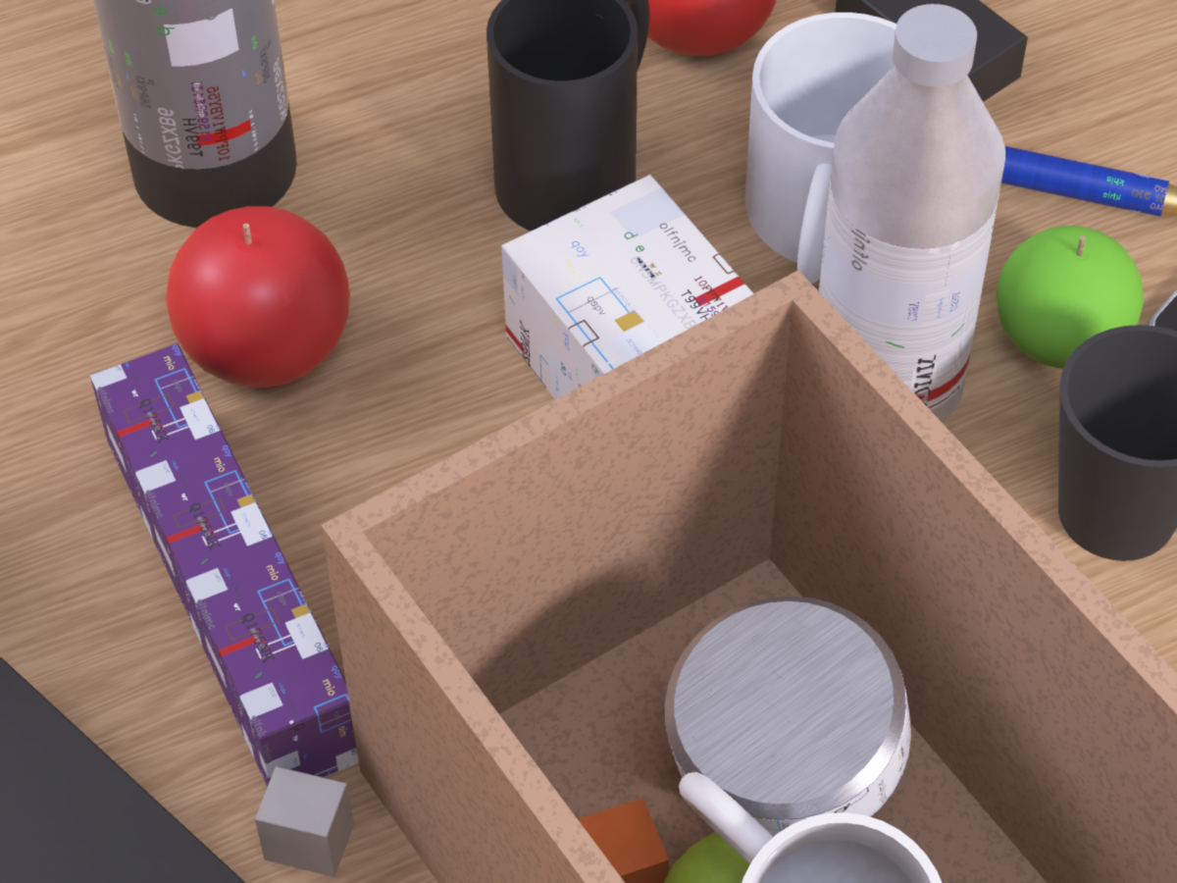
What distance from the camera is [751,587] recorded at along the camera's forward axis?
3.462ft

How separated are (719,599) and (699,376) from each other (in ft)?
0.499

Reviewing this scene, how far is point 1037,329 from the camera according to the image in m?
1.091

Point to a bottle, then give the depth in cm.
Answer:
(916, 207), 98.6 cm

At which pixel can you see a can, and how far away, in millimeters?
(791, 711), 901 millimeters

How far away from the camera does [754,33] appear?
122.1 cm

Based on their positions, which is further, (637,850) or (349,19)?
(349,19)

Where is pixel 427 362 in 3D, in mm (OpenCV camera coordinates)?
(-70, -34, 1129)

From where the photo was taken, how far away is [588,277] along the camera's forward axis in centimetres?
107.5

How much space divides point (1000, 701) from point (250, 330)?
0.348 m

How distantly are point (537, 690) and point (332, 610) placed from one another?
93 mm

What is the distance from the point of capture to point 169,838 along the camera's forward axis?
962mm

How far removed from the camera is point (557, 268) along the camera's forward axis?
1.078 metres

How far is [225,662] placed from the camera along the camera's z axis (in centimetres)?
98.4

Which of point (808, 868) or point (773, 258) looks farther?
point (773, 258)

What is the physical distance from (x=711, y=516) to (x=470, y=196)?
0.817ft

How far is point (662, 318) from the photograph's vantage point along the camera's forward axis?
1.061m

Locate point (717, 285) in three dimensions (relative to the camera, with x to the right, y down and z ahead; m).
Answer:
(0.053, -0.065, 1.072)

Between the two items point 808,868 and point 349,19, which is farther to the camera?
point 349,19
